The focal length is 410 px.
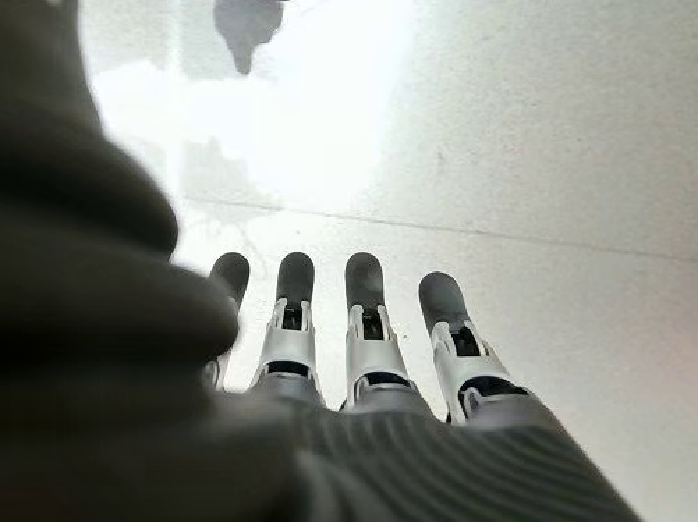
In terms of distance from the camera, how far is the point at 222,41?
0.486 metres

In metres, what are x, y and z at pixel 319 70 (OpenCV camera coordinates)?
(-0.037, -0.237, 0.512)

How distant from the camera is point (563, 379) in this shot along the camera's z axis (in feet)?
2.453

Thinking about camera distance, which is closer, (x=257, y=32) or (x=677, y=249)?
(x=257, y=32)

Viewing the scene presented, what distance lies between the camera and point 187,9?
18.49 inches

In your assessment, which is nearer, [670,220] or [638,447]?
[670,220]

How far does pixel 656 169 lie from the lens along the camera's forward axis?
24.66 inches

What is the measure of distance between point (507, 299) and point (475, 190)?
0.185 m

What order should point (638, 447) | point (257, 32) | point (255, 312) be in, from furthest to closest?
point (638, 447)
point (255, 312)
point (257, 32)

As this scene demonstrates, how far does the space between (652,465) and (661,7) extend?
791 millimetres

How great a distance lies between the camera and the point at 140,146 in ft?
1.686

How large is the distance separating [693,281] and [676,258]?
0.189ft

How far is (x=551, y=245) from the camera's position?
0.647 metres

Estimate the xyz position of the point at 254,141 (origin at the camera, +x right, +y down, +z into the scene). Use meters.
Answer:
(-0.125, -0.159, 0.534)

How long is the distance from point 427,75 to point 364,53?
0.083m

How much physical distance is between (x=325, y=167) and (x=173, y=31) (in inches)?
9.84

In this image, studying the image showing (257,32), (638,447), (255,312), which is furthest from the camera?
(638,447)

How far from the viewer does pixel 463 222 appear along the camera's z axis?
2.010ft

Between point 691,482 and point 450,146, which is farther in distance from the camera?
point 691,482

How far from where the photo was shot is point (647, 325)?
2.395 ft

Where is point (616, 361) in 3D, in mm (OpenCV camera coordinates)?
(432, 164, 749)

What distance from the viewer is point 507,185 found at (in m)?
0.602

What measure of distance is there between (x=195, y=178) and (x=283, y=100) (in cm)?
15.6
